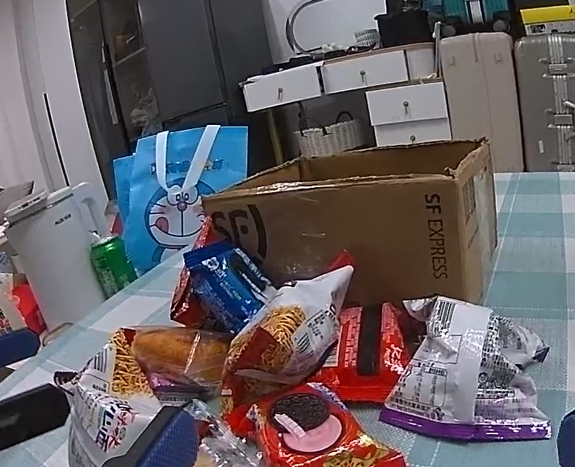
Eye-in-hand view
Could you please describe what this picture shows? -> Several packaged snacks lie on a checked tablecloth in front of an open cardboard box, with a bag, a jug, drawers and suitcases behind them.
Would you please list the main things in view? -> Snack packets, cardboard box, gift bag, green can, white jug, drawers, suitcases
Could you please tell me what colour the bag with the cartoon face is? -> The bag is blue.
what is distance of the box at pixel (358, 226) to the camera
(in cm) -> 27 cm
